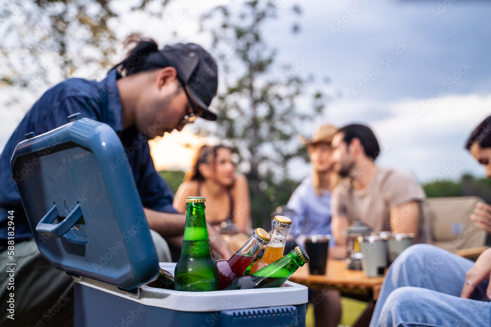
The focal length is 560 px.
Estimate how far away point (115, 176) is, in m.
0.784
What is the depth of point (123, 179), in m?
0.788
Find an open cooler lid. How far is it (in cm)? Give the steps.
Position in the image: (85, 203)
Endpoints: (47, 132), (132, 288)
Size in the image = √((132 − 47)² + (288 − 132)²) = 178 px
Physical size ≈ 27.4 cm
Depth = focal length × physical size / size in the image = 560 × 27.4 / 178 = 86.2 cm
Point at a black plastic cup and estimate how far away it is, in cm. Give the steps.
Position in the image: (317, 252)
Endpoints: (316, 235), (317, 274)
Size in the image = √((317 − 316)² + (274 − 235)²) = 39 px
Physical size ≈ 12.3 cm
Depth = focal length × physical size / size in the image = 560 × 12.3 / 39 = 176.6 cm
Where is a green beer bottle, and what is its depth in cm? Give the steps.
Position in the image: (196, 252)
Endpoints: (196, 196), (197, 290)
Size in the image = √((197 − 196)² + (290 − 196)²) = 94 px
Physical size ≈ 14.4 cm
Depth = focal length × physical size / size in the image = 560 × 14.4 / 94 = 85.8 cm
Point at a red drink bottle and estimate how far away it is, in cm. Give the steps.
Position in the image: (241, 259)
Endpoints: (218, 289), (266, 232)
Size in the image = √((266 − 218)² + (289 − 232)²) = 75 px
Physical size ≈ 12.3 cm
Depth = focal length × physical size / size in the image = 560 × 12.3 / 75 = 91.8 cm
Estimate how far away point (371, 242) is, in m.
1.722
